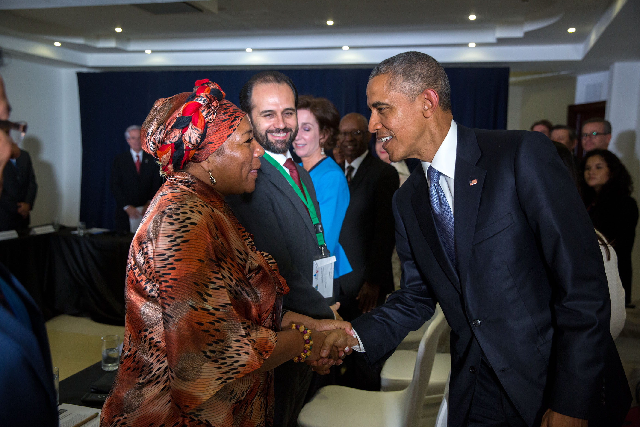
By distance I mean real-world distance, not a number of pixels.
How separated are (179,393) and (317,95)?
21.3 ft

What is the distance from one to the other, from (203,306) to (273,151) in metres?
1.12

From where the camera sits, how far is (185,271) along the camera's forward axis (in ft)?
3.38

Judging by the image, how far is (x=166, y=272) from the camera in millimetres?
1030

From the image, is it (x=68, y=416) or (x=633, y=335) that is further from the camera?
(x=633, y=335)

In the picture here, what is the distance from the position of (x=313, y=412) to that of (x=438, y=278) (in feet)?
3.38

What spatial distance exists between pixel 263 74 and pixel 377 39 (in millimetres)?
4656

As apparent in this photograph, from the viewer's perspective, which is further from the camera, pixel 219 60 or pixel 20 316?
pixel 219 60

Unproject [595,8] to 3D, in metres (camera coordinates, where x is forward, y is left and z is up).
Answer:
(4.66, -2.91, 2.17)

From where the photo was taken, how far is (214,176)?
132 centimetres

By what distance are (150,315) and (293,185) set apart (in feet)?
3.40

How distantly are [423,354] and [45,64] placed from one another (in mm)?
8448

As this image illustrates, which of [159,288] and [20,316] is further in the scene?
[159,288]

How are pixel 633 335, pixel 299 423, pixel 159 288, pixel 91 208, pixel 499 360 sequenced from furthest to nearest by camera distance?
pixel 91 208 → pixel 633 335 → pixel 299 423 → pixel 499 360 → pixel 159 288

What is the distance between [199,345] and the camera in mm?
1042

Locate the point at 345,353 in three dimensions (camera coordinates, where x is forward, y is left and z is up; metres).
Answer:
(1.79, -0.10, -0.57)

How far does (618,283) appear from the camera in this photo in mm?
1713

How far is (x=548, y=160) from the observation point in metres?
1.21

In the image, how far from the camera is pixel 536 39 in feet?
19.3

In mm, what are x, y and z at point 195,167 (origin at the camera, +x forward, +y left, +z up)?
(1293, 366, 134)

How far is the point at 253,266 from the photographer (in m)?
1.31

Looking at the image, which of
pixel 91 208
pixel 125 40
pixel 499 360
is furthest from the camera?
pixel 91 208

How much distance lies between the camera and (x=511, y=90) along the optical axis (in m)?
9.21
